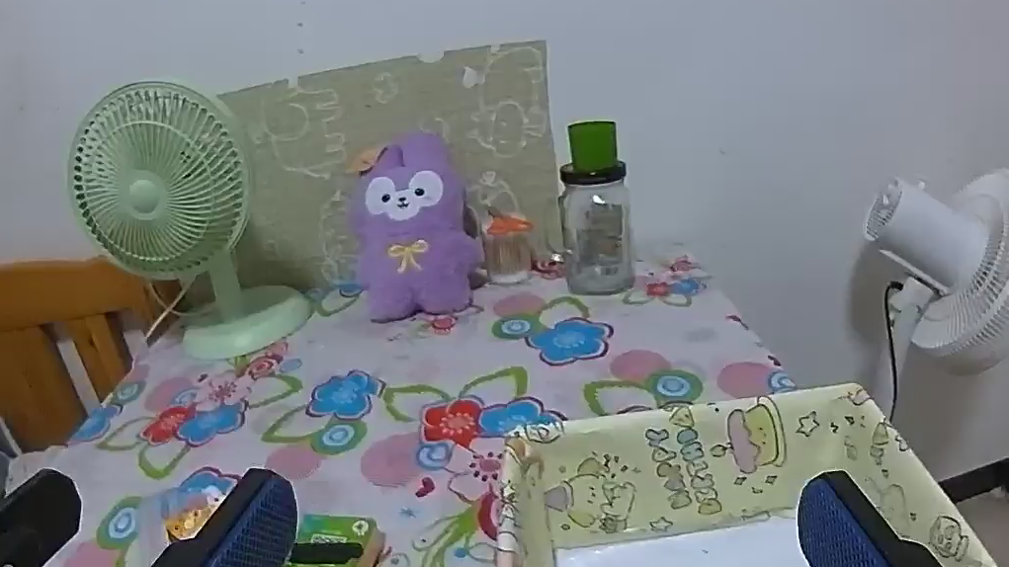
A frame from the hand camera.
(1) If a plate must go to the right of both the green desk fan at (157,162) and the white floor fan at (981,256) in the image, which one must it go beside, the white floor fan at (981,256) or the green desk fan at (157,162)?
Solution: the white floor fan
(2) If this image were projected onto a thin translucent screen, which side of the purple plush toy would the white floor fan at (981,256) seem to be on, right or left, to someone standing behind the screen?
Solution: left
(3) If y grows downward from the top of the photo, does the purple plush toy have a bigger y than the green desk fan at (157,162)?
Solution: yes
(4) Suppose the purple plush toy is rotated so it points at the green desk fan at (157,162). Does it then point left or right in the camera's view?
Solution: left
